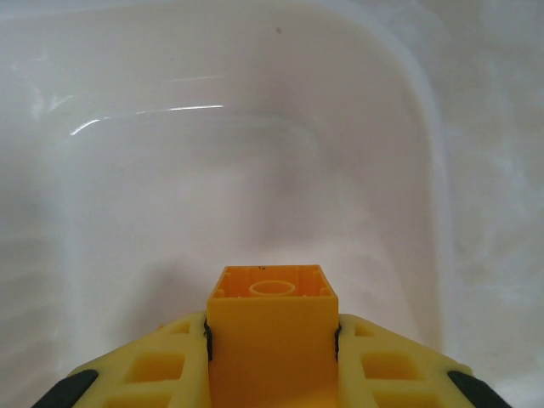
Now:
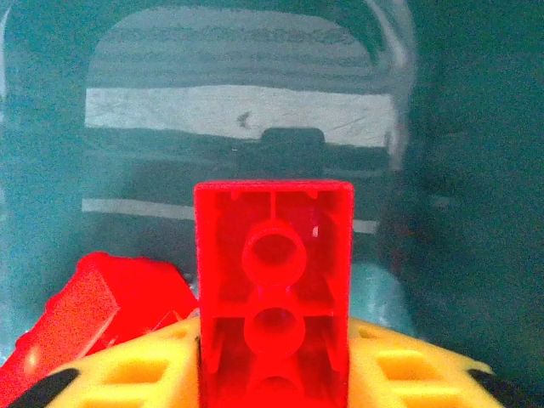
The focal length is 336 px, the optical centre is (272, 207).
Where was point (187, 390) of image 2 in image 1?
on the gripper
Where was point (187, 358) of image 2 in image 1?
on the gripper
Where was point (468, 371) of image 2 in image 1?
on the gripper
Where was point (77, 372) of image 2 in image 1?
on the gripper
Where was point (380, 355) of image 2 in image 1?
on the gripper
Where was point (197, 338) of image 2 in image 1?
on the gripper
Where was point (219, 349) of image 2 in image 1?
moved
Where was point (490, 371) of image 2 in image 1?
on the gripper
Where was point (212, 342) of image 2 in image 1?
on the gripper
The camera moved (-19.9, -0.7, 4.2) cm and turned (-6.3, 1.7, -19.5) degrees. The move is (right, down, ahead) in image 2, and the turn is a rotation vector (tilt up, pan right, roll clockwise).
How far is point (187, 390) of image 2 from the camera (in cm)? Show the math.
In image 1: it moves with the camera, so can't triangulate
Depth by eye ≈ 6.4 cm
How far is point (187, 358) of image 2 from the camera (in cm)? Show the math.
In image 1: it moves with the camera, so can't triangulate
Depth by eye ≈ 6.7 cm
